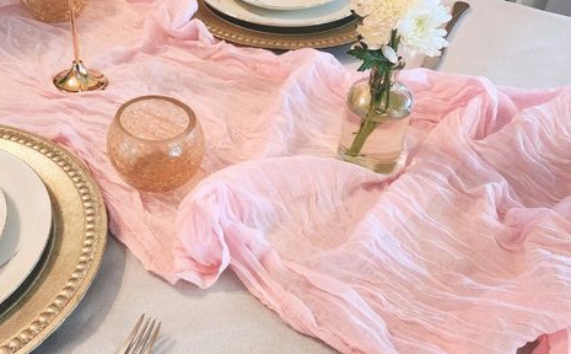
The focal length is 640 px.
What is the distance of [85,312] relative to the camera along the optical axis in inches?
21.9

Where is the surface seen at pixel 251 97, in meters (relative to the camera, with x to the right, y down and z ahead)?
(-0.04, -0.10, 0.81)

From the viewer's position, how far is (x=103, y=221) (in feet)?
1.98

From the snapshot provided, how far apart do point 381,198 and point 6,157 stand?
39 centimetres

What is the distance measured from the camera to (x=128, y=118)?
0.66 metres

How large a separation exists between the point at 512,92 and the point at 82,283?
0.54 m

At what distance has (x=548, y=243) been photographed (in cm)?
62

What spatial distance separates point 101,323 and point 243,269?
5.4 inches

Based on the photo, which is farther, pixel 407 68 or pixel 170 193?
pixel 407 68

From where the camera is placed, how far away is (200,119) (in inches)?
30.0

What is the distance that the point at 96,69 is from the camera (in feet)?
2.74

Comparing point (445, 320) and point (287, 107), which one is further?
point (287, 107)

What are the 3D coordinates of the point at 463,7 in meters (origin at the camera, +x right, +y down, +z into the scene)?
(0.27, -0.26, 1.01)

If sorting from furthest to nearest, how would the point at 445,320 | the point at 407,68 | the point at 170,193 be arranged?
the point at 407,68 → the point at 170,193 → the point at 445,320

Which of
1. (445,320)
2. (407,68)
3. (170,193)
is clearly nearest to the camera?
(445,320)

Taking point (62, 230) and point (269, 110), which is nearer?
point (62, 230)

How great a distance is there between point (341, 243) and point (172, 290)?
0.56 ft

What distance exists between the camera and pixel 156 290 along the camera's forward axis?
1.92 ft

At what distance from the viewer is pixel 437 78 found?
0.79 meters

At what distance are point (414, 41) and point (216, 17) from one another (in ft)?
1.40

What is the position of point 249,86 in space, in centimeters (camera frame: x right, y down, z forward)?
(-5, -12, 83)

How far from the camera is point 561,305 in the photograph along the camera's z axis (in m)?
0.54

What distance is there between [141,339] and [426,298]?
25cm
